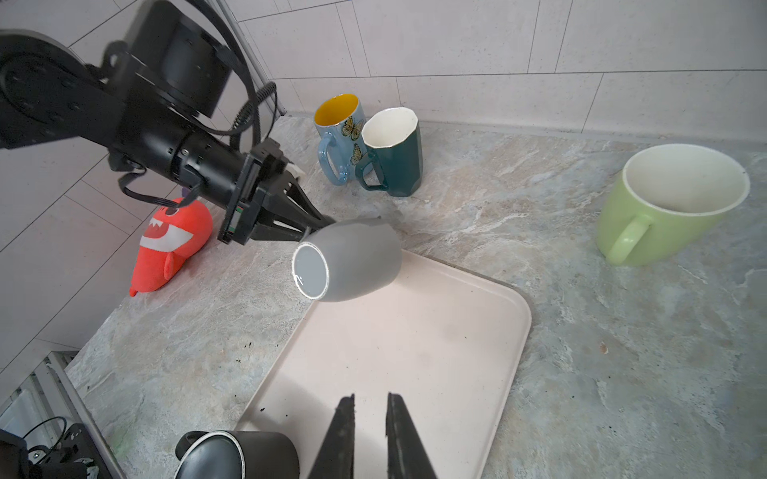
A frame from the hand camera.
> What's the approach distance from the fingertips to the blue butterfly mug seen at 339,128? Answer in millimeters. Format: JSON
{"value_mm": 417}
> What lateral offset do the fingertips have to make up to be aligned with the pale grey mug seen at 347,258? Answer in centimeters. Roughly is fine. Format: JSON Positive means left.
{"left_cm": 2}
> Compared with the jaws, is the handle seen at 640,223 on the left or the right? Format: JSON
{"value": "right"}
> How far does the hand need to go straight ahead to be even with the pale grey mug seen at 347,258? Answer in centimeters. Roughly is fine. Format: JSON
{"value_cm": 16}
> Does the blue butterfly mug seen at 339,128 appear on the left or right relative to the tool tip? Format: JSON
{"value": "left"}
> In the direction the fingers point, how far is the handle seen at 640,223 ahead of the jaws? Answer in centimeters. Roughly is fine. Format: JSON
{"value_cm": 16}
